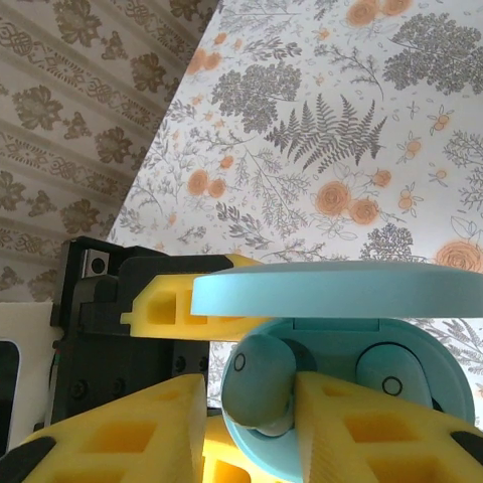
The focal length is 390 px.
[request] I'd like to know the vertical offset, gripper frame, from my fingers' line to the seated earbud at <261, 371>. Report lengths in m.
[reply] 0.007 m up
